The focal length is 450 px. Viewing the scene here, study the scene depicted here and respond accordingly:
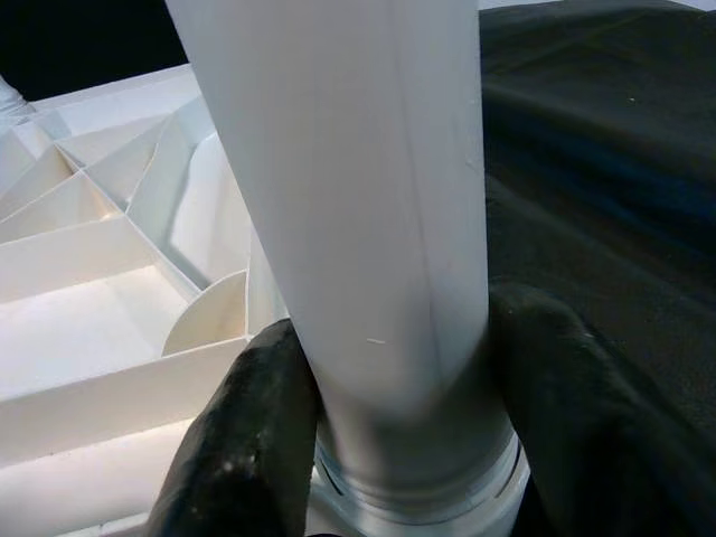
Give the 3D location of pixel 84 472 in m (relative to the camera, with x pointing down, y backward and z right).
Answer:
(0.066, -0.142, -0.086)

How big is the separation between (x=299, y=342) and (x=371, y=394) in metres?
0.015

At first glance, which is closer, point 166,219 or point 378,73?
point 378,73

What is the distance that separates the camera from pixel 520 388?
7.1cm

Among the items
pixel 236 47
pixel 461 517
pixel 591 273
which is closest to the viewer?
pixel 236 47

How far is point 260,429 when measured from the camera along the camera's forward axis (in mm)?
63

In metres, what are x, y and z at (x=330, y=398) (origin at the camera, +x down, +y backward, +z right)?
(0.024, -0.079, -0.005)

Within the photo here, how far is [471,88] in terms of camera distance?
0.197 ft

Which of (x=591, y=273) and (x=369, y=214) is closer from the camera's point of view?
(x=369, y=214)

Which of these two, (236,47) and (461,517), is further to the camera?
(461,517)

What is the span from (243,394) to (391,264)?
0.097 ft

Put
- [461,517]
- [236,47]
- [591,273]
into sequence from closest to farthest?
[236,47], [461,517], [591,273]

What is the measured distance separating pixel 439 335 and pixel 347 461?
37 millimetres

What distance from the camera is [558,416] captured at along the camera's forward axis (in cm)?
6.3

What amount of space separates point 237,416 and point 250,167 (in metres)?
0.035

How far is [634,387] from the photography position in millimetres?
59

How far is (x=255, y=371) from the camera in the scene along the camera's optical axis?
0.070 meters

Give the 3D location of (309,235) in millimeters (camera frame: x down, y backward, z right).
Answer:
(-4, -60, -6)

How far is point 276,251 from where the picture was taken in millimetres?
65

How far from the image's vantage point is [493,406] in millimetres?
82

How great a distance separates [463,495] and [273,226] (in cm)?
6.4

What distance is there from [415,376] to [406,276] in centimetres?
1.8

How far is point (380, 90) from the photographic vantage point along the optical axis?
0.053 meters
